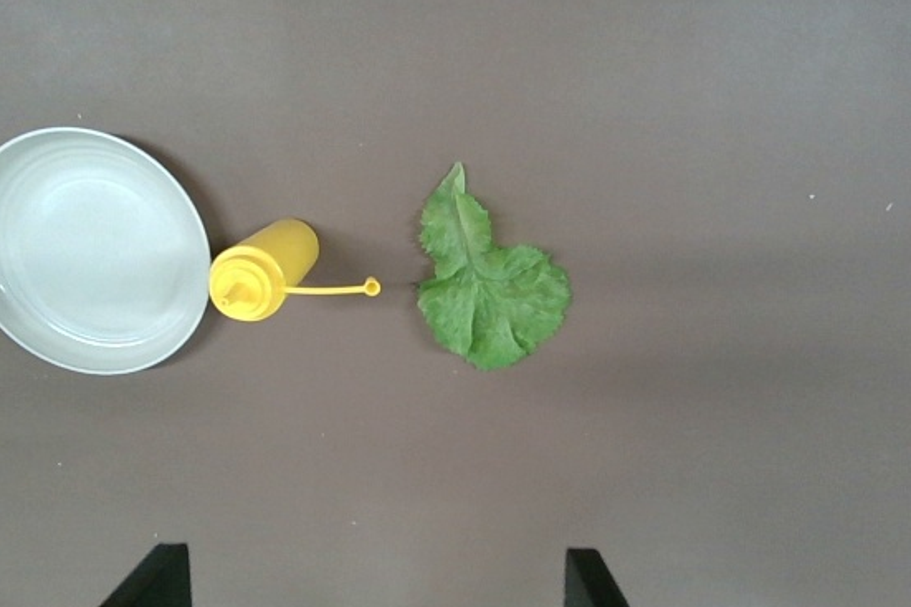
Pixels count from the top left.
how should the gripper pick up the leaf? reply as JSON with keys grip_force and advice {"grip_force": "low", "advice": "pinch it gently so the leaf doesn't tear or crush"}
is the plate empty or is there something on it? The plate is empty.
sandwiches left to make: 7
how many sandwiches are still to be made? There are 7 sandwiches left to make.
Estimate the sideways and vertical offset of the lettuce near [488, 278] from the gripper's line of sight. In centimetres, please. right by 6.5, up by 6.0
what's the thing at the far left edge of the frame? a white plate
